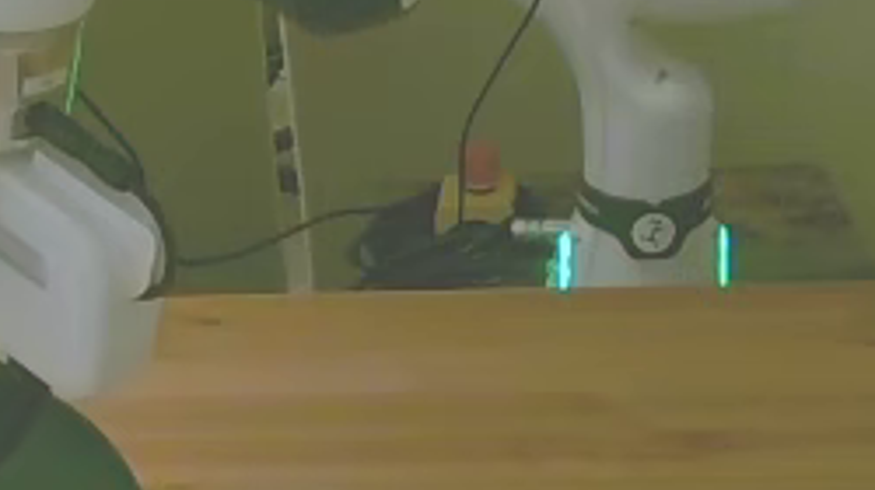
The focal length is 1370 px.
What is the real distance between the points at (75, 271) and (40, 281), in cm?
2.0
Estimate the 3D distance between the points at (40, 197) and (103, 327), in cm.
4.8
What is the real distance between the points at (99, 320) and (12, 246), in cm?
4.3
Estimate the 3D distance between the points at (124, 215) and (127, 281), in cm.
2.5
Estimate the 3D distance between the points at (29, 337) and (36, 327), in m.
0.007
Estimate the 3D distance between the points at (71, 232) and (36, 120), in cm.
4.1
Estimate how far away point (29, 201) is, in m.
0.46
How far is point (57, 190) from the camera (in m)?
0.46
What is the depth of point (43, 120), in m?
0.46
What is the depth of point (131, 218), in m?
0.46
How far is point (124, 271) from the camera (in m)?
0.47
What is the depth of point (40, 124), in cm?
46.1
